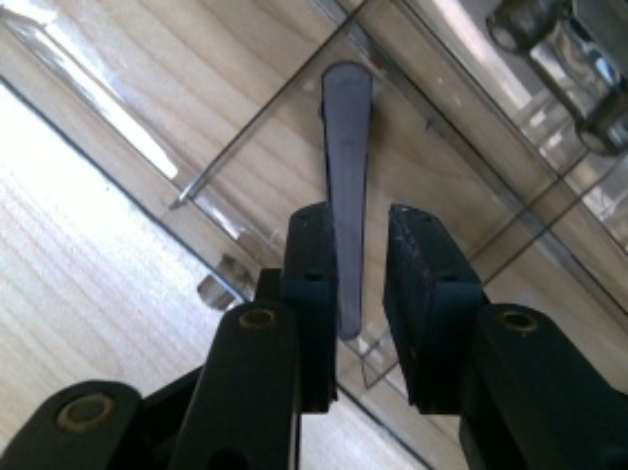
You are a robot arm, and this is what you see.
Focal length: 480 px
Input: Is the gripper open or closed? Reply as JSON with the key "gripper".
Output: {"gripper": "open"}
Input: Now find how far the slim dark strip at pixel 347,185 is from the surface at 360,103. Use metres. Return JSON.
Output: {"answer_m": 0.022}
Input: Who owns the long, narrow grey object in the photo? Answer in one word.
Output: Unknown
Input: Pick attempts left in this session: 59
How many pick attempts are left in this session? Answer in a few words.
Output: 59 pick attempts
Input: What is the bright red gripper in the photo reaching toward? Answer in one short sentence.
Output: The gripper is black, not bright red, and it is reaching toward a long, narrow grey object.
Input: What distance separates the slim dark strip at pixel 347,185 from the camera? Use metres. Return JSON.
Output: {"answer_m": 0.119}
